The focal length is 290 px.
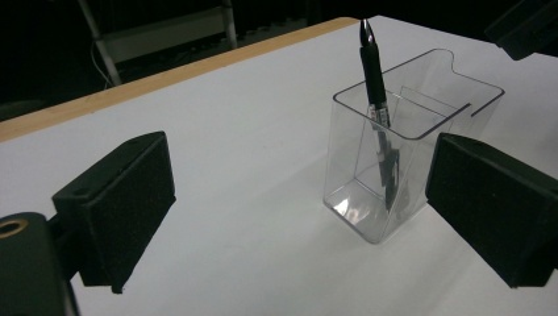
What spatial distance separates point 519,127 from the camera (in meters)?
0.316

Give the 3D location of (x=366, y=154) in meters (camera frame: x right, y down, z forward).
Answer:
(0.054, -0.002, 0.177)

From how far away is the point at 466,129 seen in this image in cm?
19.4

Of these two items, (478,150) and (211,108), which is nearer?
(478,150)

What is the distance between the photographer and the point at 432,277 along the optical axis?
0.197 m

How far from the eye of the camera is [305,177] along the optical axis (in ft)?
0.895

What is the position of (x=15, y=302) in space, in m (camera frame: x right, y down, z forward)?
(-0.037, 0.020, 0.040)

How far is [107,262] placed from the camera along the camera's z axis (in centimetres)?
6.3

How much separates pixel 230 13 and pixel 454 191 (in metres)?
1.952

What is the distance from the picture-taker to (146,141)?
0.275 ft

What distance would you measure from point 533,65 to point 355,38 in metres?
0.275

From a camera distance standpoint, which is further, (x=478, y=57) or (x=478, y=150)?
(x=478, y=57)

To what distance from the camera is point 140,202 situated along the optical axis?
7.5cm

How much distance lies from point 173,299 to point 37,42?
5.888 feet

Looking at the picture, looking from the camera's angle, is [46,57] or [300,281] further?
[46,57]

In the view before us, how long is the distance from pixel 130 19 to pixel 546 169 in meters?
1.891

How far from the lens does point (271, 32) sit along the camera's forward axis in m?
2.449

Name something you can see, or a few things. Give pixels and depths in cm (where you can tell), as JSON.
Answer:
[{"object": "black pen", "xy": [374, 65], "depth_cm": 14.2}, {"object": "clear plastic holder", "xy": [407, 124]}]
